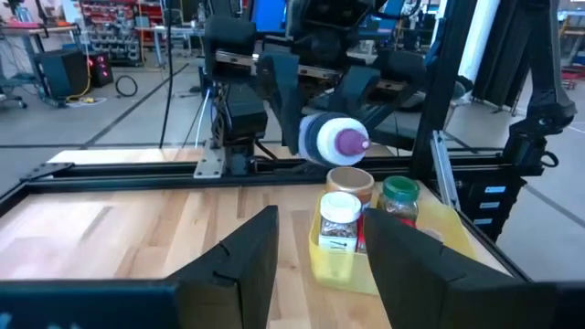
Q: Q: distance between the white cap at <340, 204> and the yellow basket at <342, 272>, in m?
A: 0.083
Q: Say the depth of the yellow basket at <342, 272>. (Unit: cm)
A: 34.1
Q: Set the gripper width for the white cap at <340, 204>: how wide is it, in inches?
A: 1.8
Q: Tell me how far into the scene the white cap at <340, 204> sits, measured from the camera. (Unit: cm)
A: 32.6
